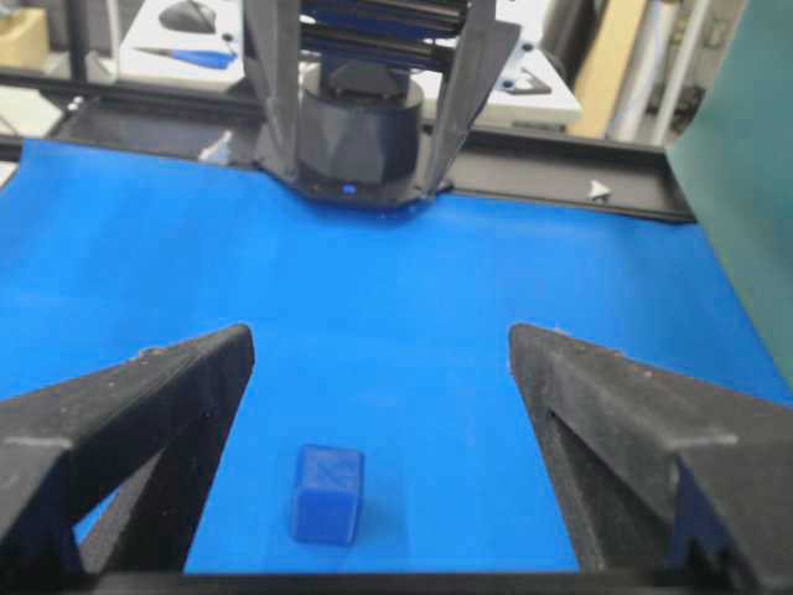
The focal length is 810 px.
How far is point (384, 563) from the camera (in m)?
0.46
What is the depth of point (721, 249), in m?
0.79
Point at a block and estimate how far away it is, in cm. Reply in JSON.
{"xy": [328, 492], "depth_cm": 43.9}
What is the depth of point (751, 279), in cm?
72.4
